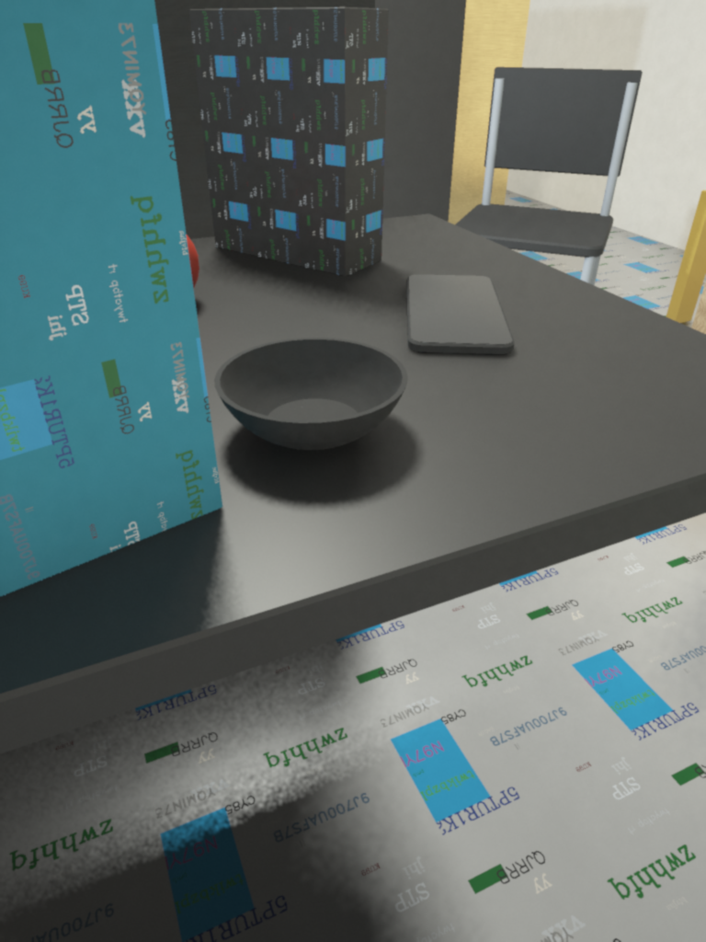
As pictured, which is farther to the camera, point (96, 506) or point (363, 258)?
point (363, 258)

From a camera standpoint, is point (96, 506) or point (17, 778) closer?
point (96, 506)

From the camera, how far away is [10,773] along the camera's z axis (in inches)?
39.41

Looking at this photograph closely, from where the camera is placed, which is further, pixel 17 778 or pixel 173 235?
pixel 17 778

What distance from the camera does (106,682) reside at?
24.2 centimetres

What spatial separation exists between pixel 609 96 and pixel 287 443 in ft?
6.73

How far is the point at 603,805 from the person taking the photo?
963mm

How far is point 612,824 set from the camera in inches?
37.00

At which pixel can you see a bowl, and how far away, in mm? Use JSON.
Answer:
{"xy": [311, 390], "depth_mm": 401}

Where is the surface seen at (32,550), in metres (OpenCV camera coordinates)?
(-0.129, 0.032, 0.264)

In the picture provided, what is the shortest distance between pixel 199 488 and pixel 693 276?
262.4cm

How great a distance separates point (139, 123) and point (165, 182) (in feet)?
0.07

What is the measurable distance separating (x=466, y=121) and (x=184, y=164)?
2487mm

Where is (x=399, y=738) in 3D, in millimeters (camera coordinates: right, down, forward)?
(75, 430, 1053)

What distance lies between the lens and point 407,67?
223.4cm

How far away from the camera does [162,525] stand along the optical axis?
29.8cm

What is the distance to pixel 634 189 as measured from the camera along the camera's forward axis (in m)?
3.60

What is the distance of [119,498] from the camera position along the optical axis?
277 millimetres
